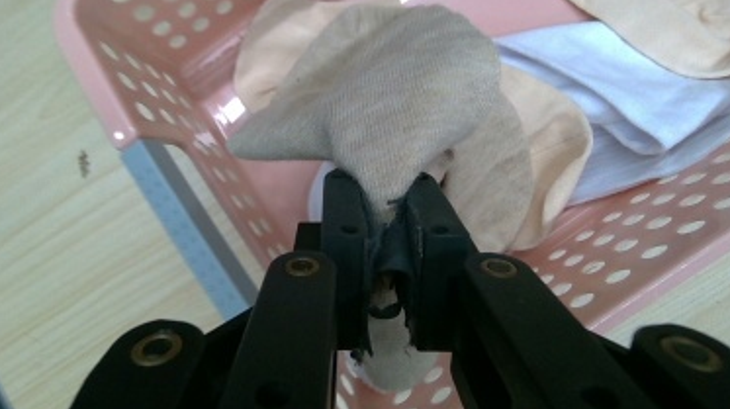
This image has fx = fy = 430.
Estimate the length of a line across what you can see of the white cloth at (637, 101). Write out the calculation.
Actual size ≈ 7.4 cm
Edges: (615, 33), (661, 174)
Apparent size = √((661 - 615)² + (174 - 33)²) = 148 px
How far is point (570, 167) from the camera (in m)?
0.18
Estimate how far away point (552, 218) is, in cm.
18.9
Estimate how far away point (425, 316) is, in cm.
8.2
